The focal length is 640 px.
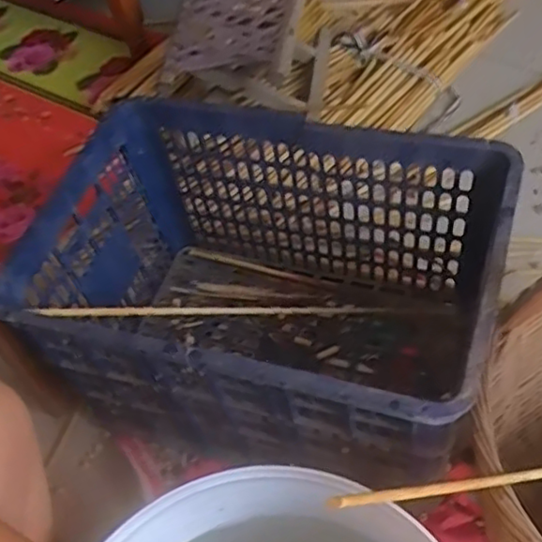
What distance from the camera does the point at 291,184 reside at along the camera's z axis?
0.854 m

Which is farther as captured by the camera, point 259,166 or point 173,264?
point 173,264

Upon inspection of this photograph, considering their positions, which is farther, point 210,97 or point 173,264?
point 210,97

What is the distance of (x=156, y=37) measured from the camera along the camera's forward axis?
1.407 meters

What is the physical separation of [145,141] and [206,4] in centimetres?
38.5

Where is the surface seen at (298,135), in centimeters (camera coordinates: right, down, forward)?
(3.4, -15.7, 77.8)

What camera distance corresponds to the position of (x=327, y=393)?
1.826ft

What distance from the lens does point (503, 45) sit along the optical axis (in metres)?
1.314

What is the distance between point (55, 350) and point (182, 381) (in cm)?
15.1

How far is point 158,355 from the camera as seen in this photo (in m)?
0.602

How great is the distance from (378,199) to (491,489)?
420 mm

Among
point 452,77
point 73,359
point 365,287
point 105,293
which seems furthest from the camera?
point 452,77

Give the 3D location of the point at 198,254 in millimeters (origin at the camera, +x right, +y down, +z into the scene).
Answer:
(-114, -23, 1028)

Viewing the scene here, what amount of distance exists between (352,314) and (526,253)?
0.290 m

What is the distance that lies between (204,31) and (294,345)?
1.823 feet

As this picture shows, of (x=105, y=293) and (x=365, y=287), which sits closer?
(x=105, y=293)

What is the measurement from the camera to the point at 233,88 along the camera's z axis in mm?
1164

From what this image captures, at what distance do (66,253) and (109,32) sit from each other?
1.045 metres

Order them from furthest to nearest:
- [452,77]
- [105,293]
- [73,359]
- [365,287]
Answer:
1. [452,77]
2. [365,287]
3. [105,293]
4. [73,359]

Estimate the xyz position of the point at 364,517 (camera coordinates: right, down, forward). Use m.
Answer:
(0.074, 0.196, 0.488)

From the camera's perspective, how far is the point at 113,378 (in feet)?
2.367

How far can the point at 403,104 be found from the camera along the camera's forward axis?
1.215m

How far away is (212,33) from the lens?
111.8 cm
